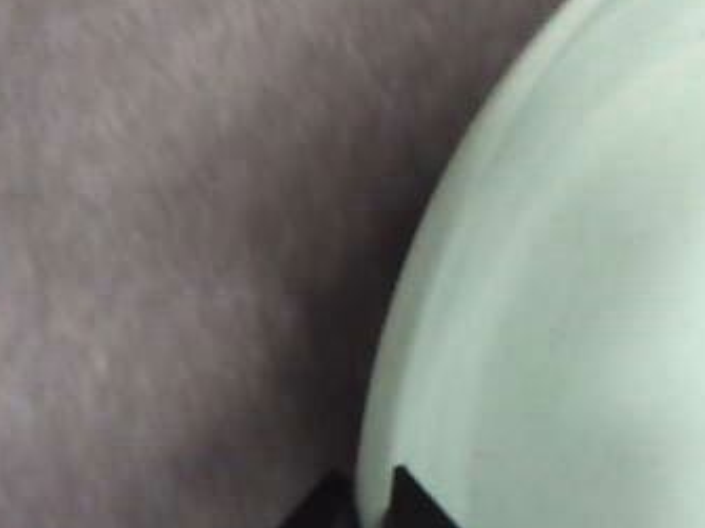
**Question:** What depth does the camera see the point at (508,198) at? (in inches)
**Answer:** 5.4 inches.

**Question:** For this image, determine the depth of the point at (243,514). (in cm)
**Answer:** 15.2 centimeters.

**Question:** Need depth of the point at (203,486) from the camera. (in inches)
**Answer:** 5.9 inches.

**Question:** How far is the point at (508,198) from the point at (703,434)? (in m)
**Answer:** 0.056 meters.

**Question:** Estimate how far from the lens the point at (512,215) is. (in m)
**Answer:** 0.139 meters.

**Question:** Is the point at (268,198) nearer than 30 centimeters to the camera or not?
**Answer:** Yes.

